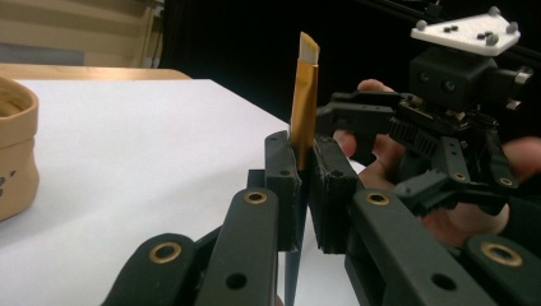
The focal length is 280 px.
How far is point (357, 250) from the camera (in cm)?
7.3
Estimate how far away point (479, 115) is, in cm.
19.6
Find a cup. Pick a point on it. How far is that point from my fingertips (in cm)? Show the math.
Where the fingertips would meet: at (294, 157), depth ≈ 11.2 cm
Cup: at (15, 153), depth ≈ 16.1 cm
Ahead = object depth - fingertip depth = 16.1 - 11.2 = 4.9 cm
Right of the fingertips ≈ -15.9 cm
Down from the fingertips ≈ -0.2 cm
Distance = √(ahead² + right² + down²) = √(4.9² + (-15.9)² + (-0.2)²) = 16.6 cm
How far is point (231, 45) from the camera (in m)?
1.308
